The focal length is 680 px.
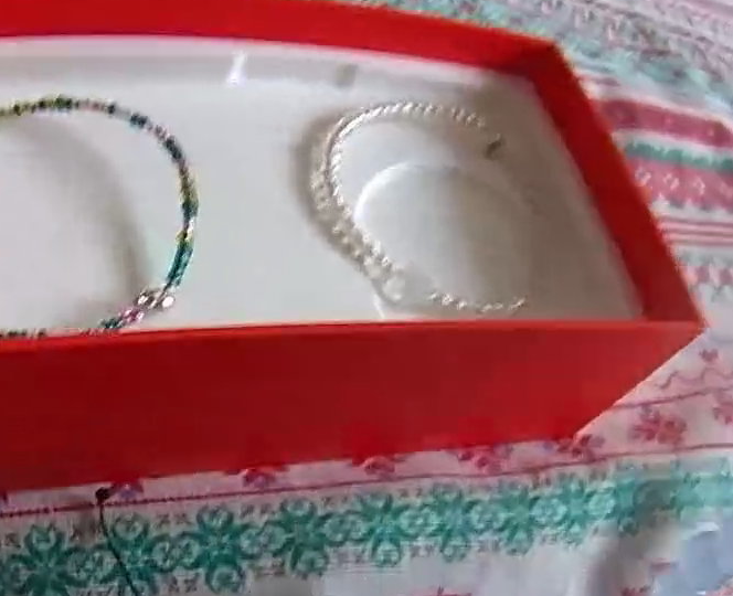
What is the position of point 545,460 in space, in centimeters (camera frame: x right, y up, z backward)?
(4.6, -3.9, -19.8)

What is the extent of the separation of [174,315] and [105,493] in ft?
0.14

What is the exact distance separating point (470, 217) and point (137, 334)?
0.315 ft

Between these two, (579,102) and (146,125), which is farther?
(579,102)

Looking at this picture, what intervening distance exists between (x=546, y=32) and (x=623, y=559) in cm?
20.7

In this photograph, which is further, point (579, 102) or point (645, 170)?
point (645, 170)

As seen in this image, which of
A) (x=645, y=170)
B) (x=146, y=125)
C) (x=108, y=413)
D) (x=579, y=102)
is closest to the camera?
(x=108, y=413)

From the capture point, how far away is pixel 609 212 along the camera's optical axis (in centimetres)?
19.8

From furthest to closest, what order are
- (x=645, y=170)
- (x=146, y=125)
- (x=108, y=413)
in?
(x=645, y=170) > (x=146, y=125) > (x=108, y=413)

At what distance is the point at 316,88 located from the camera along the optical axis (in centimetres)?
19.5

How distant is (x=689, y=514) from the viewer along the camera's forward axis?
20.4cm

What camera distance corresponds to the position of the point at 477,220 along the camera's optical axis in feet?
0.63

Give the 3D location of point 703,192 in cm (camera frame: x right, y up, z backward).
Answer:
(12.8, 4.5, -29.1)

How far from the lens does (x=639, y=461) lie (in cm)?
20.7

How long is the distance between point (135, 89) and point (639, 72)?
0.740ft

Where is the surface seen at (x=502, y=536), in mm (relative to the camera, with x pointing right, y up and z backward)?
(33, -55, -182)

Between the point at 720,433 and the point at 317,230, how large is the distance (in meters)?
0.14

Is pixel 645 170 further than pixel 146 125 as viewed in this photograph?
Yes

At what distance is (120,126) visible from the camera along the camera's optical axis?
16.9cm

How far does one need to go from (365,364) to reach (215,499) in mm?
47

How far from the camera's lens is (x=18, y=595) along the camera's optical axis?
0.466 feet

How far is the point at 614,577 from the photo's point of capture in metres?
0.19

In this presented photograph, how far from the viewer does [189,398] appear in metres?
0.14
